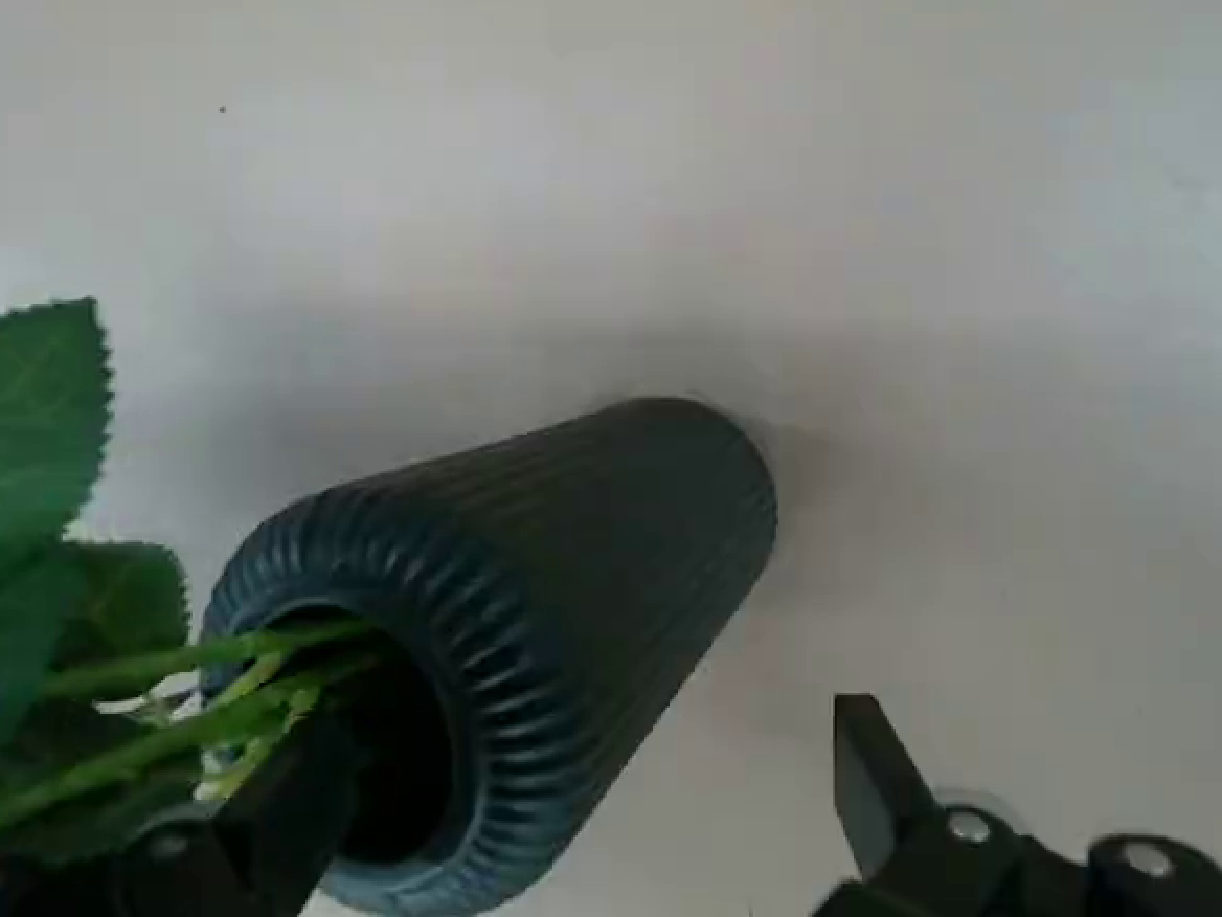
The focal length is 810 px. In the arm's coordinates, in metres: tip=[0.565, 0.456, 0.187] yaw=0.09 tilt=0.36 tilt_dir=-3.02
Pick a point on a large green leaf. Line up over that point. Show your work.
Large green leaf: at (42, 373)
Going straight down, the gripper lands at: (787, 503)
Error right in the picture ≈ -0.060 m
Error up in the picture ≈ 0.066 m
Picture right, in the arm's axes = (cos(yaw), sin(yaw)) = (cos(0.09), sin(0.09)) = (0.996, 0.090)
Picture up, in the arm's axes = (-sin(yaw), cos(yaw)) = (-0.090, 0.996)
Move = error right × picture right + error up × picture up = -0.060 × (0.996, 0.090) + 0.066 × (-0.090, 0.996) = (-0.066, 0.060) m
New position = tip + move = (0.565, 0.456) + (-0.066, 0.060) = (0.499, 0.516) m
Distance to move = √((-0.066)² + 0.060²) = 0.089 m
Already lined up (within 0.02 m)? 0.089 ≥ 0.02, so no
